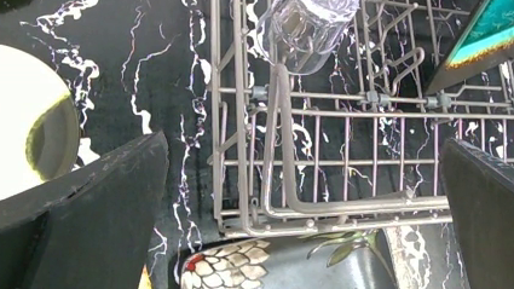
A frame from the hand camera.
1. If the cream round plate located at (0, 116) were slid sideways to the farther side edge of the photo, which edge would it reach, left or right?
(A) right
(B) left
A
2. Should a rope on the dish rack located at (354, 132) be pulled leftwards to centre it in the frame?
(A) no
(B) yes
B
